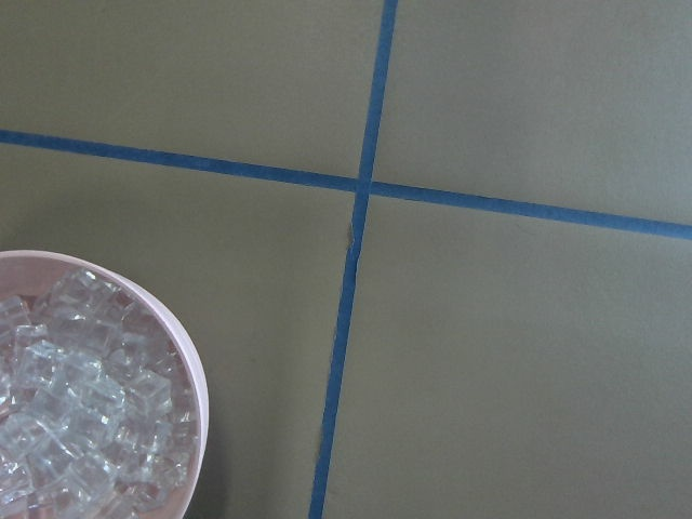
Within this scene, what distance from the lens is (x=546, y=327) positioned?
36.7 centimetres

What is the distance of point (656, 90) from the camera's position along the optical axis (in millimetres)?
367

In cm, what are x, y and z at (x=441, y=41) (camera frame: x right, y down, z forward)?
(7.0, -16.1, 37.1)

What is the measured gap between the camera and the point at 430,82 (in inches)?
14.60

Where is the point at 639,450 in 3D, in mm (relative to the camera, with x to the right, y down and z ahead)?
(214, 141, 365)

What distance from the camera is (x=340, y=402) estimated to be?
37.0 centimetres

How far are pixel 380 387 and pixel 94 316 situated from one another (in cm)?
20.1

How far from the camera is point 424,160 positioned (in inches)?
14.58

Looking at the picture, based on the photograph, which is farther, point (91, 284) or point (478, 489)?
point (478, 489)

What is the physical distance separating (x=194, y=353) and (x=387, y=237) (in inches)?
6.20

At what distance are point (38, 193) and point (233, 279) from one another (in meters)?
0.162

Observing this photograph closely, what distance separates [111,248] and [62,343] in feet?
0.274

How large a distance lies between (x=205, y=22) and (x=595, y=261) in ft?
1.114

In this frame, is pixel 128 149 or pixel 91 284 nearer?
pixel 91 284

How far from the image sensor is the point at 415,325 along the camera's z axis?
14.53 inches

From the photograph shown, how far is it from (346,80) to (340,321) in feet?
0.589

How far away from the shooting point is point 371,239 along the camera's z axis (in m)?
0.371

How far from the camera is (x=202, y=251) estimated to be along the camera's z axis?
0.373m

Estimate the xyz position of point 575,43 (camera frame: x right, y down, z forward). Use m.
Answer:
(0.169, -0.159, 0.369)

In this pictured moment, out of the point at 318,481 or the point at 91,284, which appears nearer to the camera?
the point at 91,284

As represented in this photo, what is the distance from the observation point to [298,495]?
369 millimetres
